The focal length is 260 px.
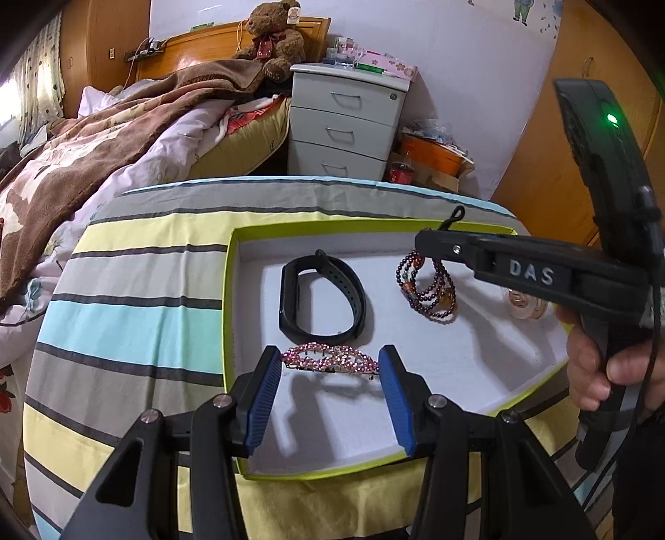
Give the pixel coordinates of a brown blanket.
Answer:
(83, 150)

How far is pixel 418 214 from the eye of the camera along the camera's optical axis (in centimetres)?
25.7

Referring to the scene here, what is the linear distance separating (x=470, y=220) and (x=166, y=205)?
34.5 cm

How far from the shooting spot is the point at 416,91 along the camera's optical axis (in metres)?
0.90

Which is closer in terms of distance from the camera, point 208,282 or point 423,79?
point 208,282

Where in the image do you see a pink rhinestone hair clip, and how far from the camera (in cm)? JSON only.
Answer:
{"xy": [331, 359], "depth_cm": 12.3}

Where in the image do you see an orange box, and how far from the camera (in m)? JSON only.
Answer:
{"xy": [432, 154], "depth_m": 0.940}

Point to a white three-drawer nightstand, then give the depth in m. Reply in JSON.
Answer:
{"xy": [345, 125], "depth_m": 0.763}

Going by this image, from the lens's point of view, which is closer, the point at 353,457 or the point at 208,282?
the point at 353,457

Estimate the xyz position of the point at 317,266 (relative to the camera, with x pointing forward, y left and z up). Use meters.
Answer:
(0.177, 0.008, 0.013)

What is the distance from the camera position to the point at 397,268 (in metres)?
0.20

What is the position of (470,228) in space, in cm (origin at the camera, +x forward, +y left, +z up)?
(21.1, -13.4, 5.4)

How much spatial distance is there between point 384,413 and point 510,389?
106 mm

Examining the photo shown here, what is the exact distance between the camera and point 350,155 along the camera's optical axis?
0.86 m

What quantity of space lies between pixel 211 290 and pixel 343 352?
10.3cm

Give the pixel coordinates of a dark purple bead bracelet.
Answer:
(430, 289)

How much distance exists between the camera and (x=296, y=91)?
0.69m

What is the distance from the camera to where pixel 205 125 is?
0.53m

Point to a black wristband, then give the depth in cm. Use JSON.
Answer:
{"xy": [322, 297], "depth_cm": 17.4}

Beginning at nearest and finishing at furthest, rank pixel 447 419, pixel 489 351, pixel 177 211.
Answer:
pixel 447 419 < pixel 489 351 < pixel 177 211

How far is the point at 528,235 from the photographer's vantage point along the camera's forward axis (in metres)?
0.29

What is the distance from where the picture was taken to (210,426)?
6.3 cm

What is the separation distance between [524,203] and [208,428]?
46.18 inches
